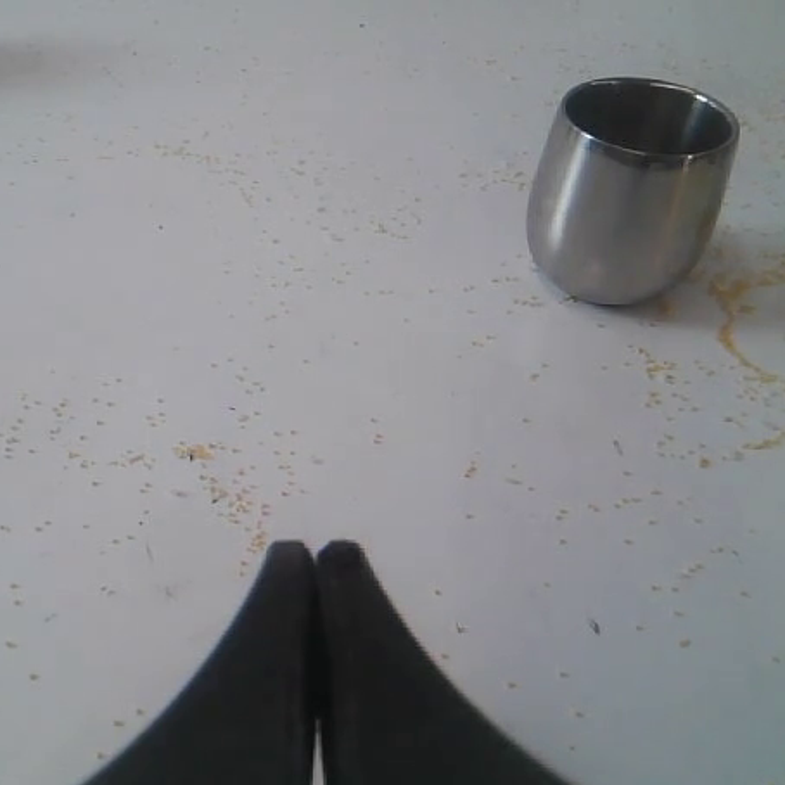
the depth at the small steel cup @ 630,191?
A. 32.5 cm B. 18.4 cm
A
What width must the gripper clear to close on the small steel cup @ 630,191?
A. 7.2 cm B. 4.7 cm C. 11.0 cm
A
